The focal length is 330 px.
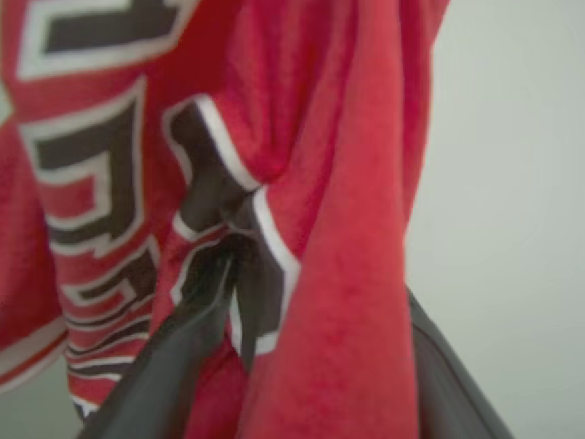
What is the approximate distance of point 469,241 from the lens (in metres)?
0.564

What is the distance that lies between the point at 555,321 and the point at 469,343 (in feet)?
0.530

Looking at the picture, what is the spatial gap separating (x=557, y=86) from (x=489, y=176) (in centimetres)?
15.5

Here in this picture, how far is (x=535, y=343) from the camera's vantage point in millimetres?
519

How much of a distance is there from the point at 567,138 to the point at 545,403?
443 mm

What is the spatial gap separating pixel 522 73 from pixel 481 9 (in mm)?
127

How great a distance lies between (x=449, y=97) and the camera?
0.506m

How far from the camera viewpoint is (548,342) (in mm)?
502

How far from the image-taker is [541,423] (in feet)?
1.712

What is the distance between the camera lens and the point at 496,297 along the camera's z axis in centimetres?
56.0

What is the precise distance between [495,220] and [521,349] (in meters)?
0.234

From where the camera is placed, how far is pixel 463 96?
54.1 centimetres

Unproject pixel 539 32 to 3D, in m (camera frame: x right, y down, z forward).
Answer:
(0.361, -0.274, 0.464)

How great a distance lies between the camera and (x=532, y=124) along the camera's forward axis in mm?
488

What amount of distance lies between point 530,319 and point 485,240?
151mm

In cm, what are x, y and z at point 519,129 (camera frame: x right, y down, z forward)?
(35.6, -14.2, 50.1)

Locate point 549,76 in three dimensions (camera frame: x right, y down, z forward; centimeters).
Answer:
(37.4, -21.0, 46.3)

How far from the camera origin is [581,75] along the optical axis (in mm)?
433
